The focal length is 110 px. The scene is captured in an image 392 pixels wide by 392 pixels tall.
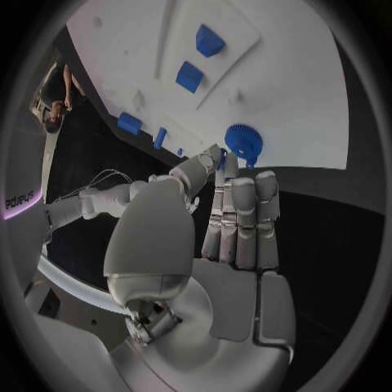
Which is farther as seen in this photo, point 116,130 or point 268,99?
point 116,130

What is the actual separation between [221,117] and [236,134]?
0.029m

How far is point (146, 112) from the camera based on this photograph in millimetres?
196

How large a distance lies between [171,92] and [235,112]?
3.49 inches

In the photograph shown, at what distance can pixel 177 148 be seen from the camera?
0.297 metres

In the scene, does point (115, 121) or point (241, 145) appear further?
point (115, 121)

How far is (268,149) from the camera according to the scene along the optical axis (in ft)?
0.498

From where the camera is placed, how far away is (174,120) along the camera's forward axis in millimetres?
190

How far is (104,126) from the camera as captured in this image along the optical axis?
90.2 centimetres

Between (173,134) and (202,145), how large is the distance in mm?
68

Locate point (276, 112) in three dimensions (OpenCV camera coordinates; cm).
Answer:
(8.7, -7.3, 9.1)

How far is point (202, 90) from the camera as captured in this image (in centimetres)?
10.4

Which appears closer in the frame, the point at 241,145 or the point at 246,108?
the point at 246,108

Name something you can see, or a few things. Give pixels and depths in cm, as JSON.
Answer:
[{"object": "gear", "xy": [242, 143], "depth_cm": 14.4}]

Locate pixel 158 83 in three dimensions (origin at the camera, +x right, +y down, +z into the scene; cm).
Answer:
(-5.4, -12.3, 11.6)

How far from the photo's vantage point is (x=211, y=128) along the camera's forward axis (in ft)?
0.573

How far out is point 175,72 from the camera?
9.2 centimetres

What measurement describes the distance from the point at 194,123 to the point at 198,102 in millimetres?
51
